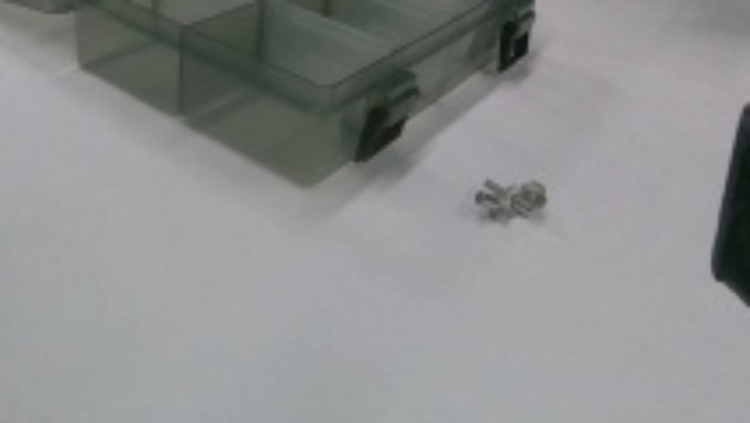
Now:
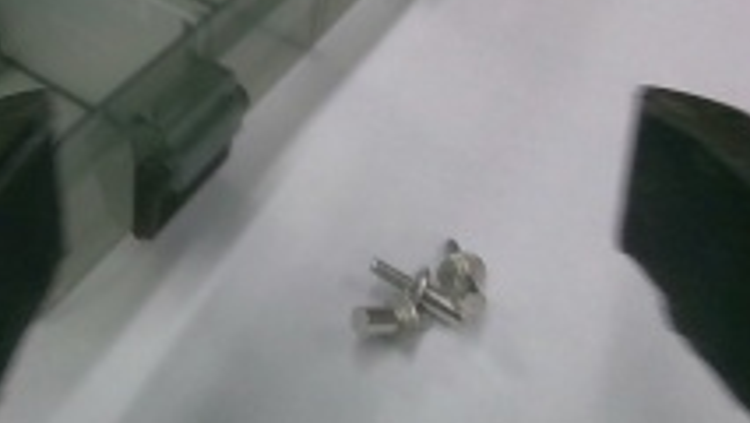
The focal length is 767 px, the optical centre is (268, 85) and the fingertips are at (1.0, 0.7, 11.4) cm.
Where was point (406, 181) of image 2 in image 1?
[499, 160]
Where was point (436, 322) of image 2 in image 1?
[519, 214]
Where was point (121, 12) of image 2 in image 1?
[353, 46]
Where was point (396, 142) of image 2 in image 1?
[491, 145]
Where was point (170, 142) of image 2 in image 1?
[390, 98]
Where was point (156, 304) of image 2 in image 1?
[367, 193]
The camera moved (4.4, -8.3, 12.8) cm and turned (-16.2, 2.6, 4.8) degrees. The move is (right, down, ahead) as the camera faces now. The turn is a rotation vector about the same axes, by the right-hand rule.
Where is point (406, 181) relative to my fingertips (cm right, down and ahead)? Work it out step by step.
Same point in image 1: (499, 160)
Lens distortion: small
With the camera's turn undone = (499, 160) rotated by (16.2, -2.6, -4.8) degrees = (461, -77)
Disparity in y = -77 - 181 = -258 px
Pixels from centre = -77 - 85 = -162 px
Depth = (focal length * move down - pixels from centre * move ahead) / disparity = (767 * (-8.3) - (-162) * 12.8) / (-258) = (-6366.1 - (-2073.6)) / (-258) = -4292.5 / (-258) = 16.6 cm
Right of the camera = (x - centre x) * depth / focal length = (406 - 268) * 16.6 / 767 = 3.0 cm
Down from the camera = (y - centre y) * depth / focal length = (181 - 85) * 16.6 / 767 = 2.1 cm
Offset = (right, down, depth) - fingertips = (3.0, 2.1, 16.6) - (1.0, 0.7, 11.4) = (2.0, 1.4, 5.2) cm
Would the fingertips close on that exact spot? no
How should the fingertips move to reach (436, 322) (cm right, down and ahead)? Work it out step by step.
Same point in image 1: (519, 214)
Lens distortion: small
With the camera's turn undone = (519, 214) rotated by (16.2, -2.6, -4.8) degrees = (481, -24)
Disparity in y = -24 - 322 = -346 px
Pixels from centre = -24 - 85 = -109 px
Depth = (focal length * move down - pixels from centre * move ahead) / disparity = (767 * (-8.3) - (-109) * 12.8) / (-346) = (-6366.1 - (-1395.2)) / (-346) = -4970.9 / (-346) = 14.4 cm
Right of the camera = (x - centre x) * depth / focal length = (436 - 268) * 14.4 / 767 = 3.2 cm
Down from the camera = (y - centre y) * depth / focal length = (322 - 85) * 14.4 / 767 = 4.4 cm
Offset = (right, down, depth) - fingertips = (3.2, 4.4, 14.4) - (1.0, 0.7, 11.4) = (2.2, 3.7, 3.0) cm
Would the fingertips close on that exact spot? no
